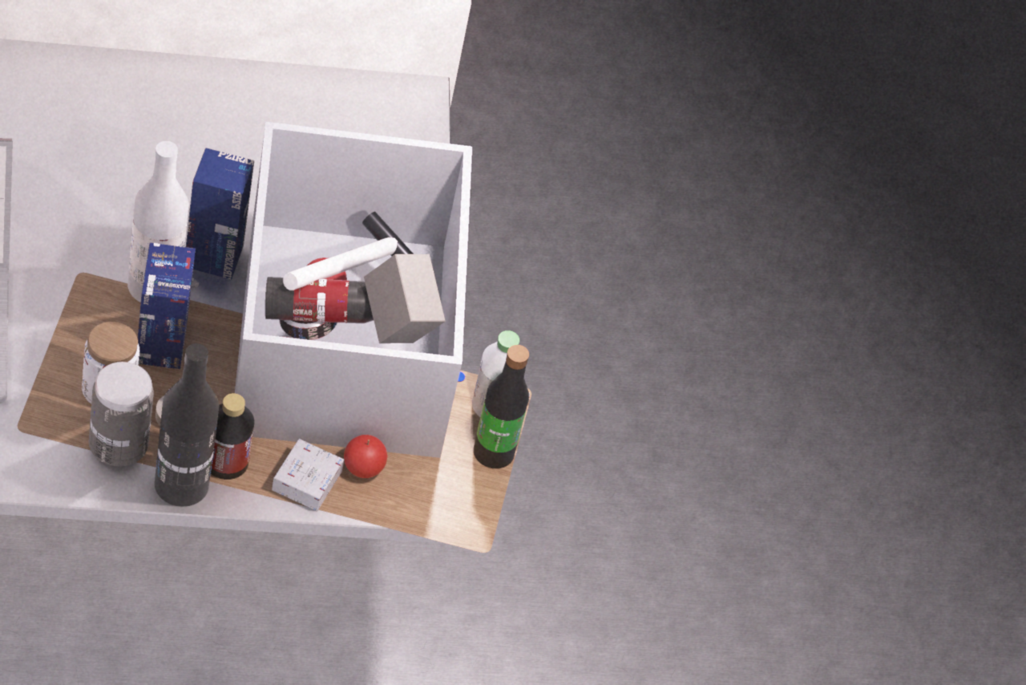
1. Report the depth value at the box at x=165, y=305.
429cm
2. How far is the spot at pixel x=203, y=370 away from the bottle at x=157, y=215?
34cm
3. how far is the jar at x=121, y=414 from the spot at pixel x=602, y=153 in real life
177cm
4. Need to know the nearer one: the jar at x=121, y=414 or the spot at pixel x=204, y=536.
the jar at x=121, y=414
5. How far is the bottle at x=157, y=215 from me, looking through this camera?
432cm
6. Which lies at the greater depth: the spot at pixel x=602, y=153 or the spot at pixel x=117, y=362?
the spot at pixel x=602, y=153
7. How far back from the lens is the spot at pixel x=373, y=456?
430cm
